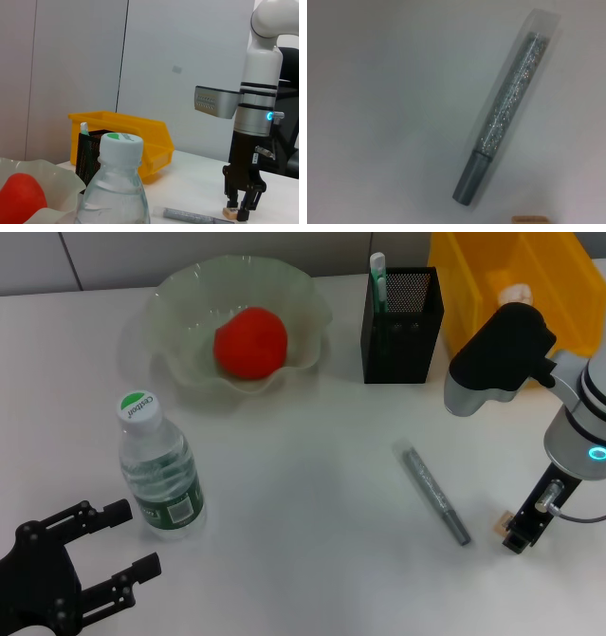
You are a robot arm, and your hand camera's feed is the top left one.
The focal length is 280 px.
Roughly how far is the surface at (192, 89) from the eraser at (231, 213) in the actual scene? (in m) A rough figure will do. 0.49 m
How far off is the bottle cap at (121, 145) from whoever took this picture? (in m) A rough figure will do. 0.20 m
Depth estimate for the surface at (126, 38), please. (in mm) 956 mm
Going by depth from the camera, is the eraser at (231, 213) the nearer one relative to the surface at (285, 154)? Yes
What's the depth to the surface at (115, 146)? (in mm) 198 mm
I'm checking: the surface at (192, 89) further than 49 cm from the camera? Yes
